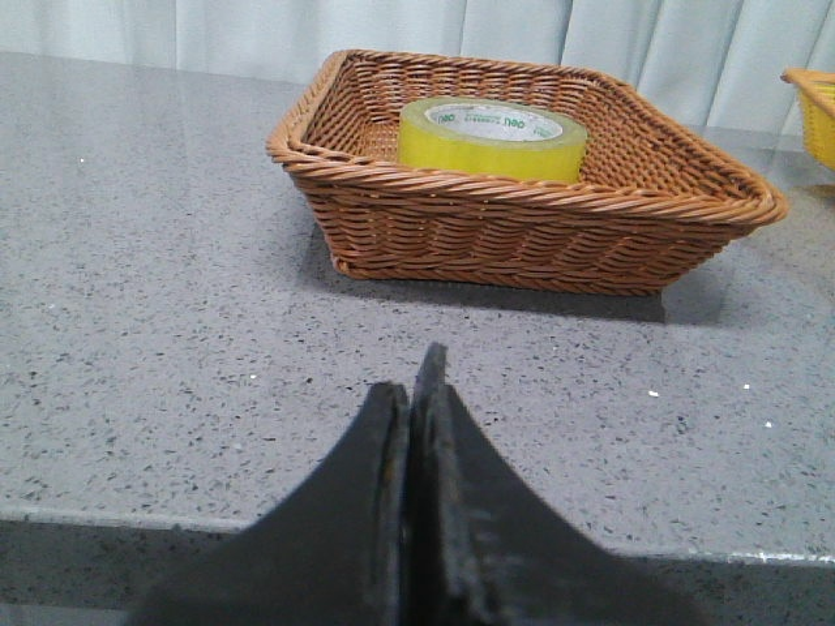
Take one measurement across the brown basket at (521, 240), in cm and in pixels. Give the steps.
Real size ~ 23.2 cm
Opposite edges: (273, 158), (777, 191)
Apparent size = sqrt((777 - 273)**2 + (191 - 158)**2) = 505 px
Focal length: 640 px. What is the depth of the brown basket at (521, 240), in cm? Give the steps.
Distance from the camera = focal length * real size / apparent size = 640 * 23.2 / 505 = 29.4 cm
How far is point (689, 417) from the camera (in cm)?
24.9
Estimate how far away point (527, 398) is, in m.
0.248
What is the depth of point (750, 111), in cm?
76.3
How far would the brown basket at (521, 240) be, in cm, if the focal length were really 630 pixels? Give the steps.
Distance from the camera = focal length * real size / apparent size = 630 * 23.2 / 505 = 28.9 cm
